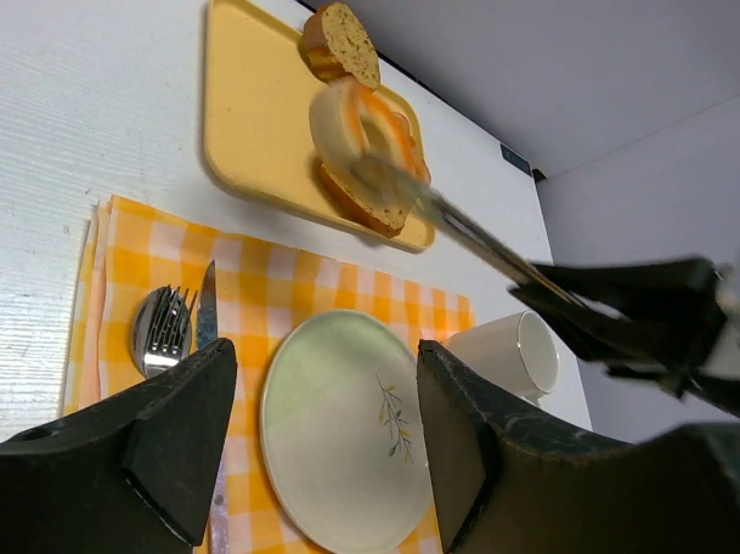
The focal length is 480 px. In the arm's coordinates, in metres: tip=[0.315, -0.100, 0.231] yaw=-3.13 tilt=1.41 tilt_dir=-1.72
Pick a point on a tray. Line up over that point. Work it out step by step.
Tray: pixel (260, 85)
Where the gripper would land: (101, 435)
Gap right in the image ≈ 0.072 m
Gap up in the image ≈ 0.347 m
Image right, in the arm's axes = (cos(yaw), sin(yaw)) = (cos(-3.13), sin(-3.13)) = (-1.000, -0.012)
Image up, in the arm's axes = (-sin(yaw), cos(yaw)) = (0.012, -1.000)
Move = gap right × image right + gap up × image up = 0.072 × (-1.000, -0.012) + 0.347 × (0.012, -1.000) = (-0.068, -0.348) m
New position = tip + move = (0.315, -0.100) + (-0.068, -0.348) = (0.247, -0.448) m
Distance to move = √((-0.068)² + (-0.348)²) = 0.355 m
Already lined up (within 0.02 m)? 0.355 ≥ 0.02, so no
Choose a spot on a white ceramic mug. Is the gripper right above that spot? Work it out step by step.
White ceramic mug: pixel (512, 351)
Where the gripper would land: (101, 435)
Gap right in the image ≈ 0.317 m
Gap up in the image ≈ 0.101 m
Image right, in the arm's axes = (cos(yaw), sin(yaw)) = (cos(-3.13), sin(-3.13)) = (-1.000, -0.012)
Image up, in the arm's axes = (-sin(yaw), cos(yaw)) = (0.012, -1.000)
Move = gap right × image right + gap up × image up = 0.317 × (-1.000, -0.012) + 0.101 × (0.012, -1.000) = (-0.316, -0.105) m
New position = tip + move = (0.315, -0.100) + (-0.316, -0.105) = (-0.001, -0.205) m
Distance to move = √((-0.316)² + (-0.105)²) = 0.333 m
Lined up (within 0.02 m)? 0.333 ≥ 0.02, so no
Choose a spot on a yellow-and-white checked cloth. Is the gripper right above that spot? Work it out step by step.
Yellow-and-white checked cloth: pixel (274, 286)
Where the gripper would land: (101, 435)
Gap right in the image ≈ 0.111 m
Gap up in the image ≈ 0.138 m
Image right, in the arm's axes = (cos(yaw), sin(yaw)) = (cos(-3.13), sin(-3.13)) = (-1.000, -0.012)
Image up, in the arm's axes = (-sin(yaw), cos(yaw)) = (0.012, -1.000)
Move = gap right × image right + gap up × image up = 0.111 × (-1.000, -0.012) + 0.138 × (0.012, -1.000) = (-0.109, -0.139) m
New position = tip + move = (0.315, -0.100) + (-0.109, -0.139) = (0.206, -0.239) m
Distance to move = √((-0.109)² + (-0.139)²) = 0.177 m
Lined up (within 0.02 m)? 0.177 ≥ 0.02, so no
